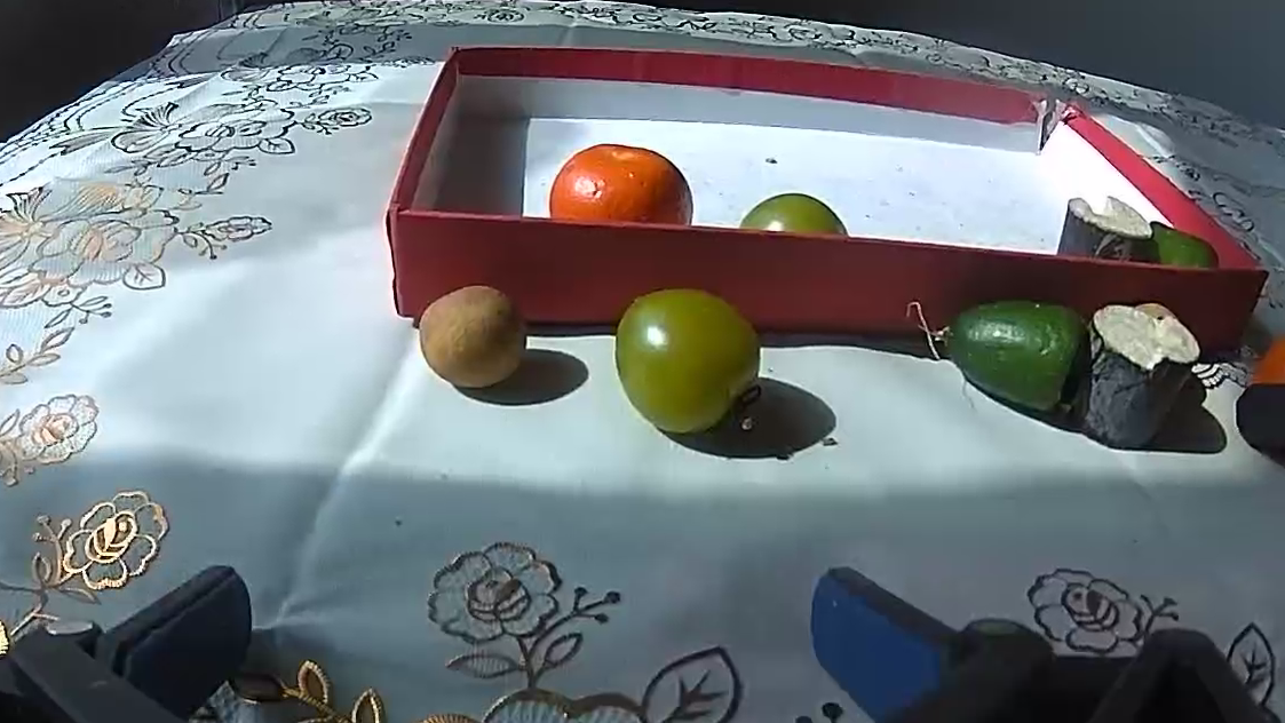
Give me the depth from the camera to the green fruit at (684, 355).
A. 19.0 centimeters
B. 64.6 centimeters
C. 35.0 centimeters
A
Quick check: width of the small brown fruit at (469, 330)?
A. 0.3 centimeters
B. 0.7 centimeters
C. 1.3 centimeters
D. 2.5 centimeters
D
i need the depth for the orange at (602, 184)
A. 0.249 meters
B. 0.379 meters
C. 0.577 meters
A
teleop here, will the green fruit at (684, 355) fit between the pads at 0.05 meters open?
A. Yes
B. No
A
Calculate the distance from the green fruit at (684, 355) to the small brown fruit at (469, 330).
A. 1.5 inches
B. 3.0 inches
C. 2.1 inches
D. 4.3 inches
C
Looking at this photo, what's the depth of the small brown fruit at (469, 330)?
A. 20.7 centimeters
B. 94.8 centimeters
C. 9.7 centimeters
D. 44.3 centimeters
A
